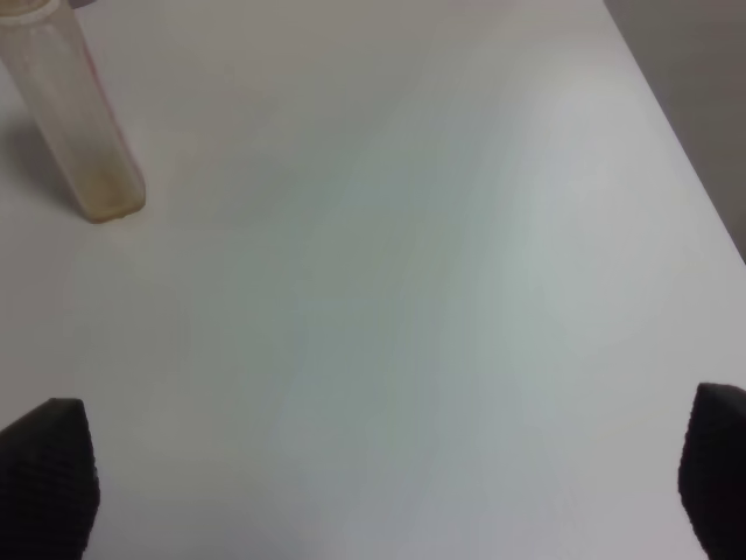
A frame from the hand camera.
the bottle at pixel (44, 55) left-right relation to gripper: left
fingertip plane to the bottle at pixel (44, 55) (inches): 11.2
